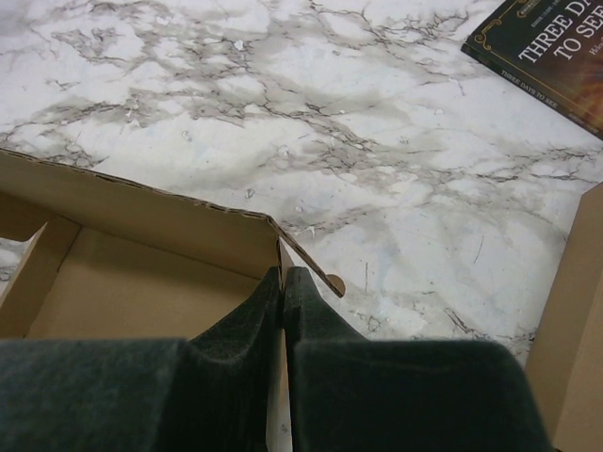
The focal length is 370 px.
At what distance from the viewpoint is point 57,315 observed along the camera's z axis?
26.9 cm

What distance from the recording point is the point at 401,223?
277 mm

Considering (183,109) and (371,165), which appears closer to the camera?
(371,165)

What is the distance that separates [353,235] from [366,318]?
6.1 cm

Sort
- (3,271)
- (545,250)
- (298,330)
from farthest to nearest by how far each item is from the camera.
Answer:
(3,271) > (545,250) > (298,330)

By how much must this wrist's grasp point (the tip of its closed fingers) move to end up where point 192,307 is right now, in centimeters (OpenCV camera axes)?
(-7.3, 3.9, 11.8)

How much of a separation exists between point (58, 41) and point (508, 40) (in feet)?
1.372

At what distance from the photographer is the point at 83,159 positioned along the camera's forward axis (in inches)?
12.43

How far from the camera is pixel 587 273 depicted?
0.728ft

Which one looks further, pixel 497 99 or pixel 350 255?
pixel 497 99

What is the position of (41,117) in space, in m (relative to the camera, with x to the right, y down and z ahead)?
(-0.238, -0.101, 0.334)

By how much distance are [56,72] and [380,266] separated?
1.145ft

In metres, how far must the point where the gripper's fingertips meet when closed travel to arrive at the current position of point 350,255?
0.130

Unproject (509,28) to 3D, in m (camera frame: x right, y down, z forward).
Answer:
(0.176, -0.171, 0.314)

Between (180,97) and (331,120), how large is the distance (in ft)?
0.448

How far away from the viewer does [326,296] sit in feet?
0.868

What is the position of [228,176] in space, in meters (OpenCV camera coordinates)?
(-0.061, -0.041, 0.300)

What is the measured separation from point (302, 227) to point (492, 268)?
0.457 ft

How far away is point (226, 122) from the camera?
316 mm

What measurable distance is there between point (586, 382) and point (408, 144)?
193mm

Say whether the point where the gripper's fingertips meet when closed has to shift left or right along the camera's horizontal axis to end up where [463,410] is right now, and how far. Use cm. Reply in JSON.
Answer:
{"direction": "right", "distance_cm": 2.0}

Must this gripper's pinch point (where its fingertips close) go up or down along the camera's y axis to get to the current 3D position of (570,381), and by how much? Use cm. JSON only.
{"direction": "down", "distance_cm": 6.3}

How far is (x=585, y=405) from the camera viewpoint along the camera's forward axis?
0.614 ft

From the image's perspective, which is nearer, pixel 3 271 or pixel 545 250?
pixel 545 250

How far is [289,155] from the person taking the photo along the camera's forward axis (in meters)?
0.302

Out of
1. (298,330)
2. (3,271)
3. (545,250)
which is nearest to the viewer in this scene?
(298,330)

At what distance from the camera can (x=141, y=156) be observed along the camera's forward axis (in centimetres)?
31.2
